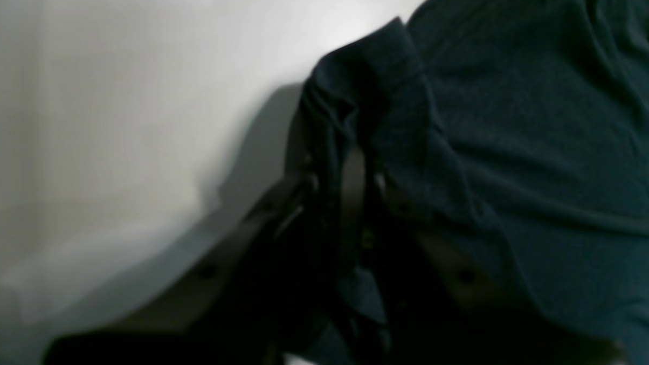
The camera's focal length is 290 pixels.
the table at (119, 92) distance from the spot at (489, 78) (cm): 17
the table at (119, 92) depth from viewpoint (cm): 10
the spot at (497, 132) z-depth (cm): 15
